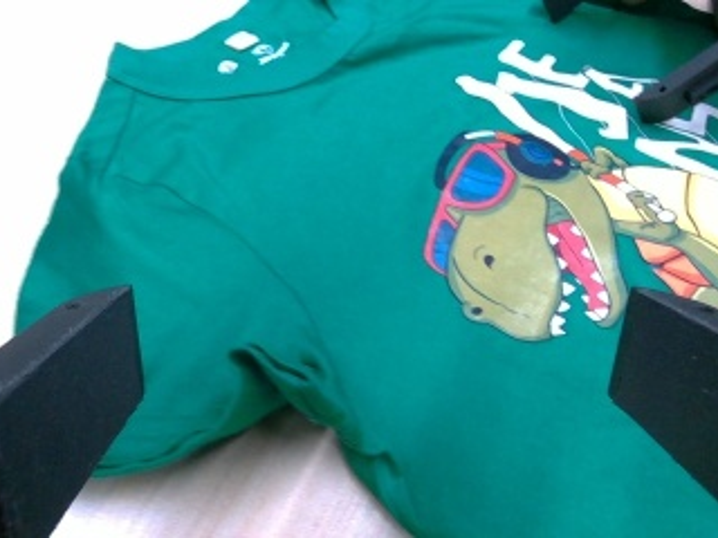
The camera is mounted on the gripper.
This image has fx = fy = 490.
Let me know the depth of pixel 420,276.
Answer:
186mm
What is the Euclidean distance between pixel 158,283 and pixel 420,276?
Answer:
96mm
Is pixel 250,505 less than 62mm out from the lens? Answer yes or no.
Answer:
no
Identify the one closer to the camera: pixel 158,283 or pixel 499,243.
Answer:
pixel 158,283
Please compute the straight-line distance between pixel 335,279 and pixel 250,505.
Answer:
81mm
What is the depth value of pixel 274,339?
Answer:
164mm
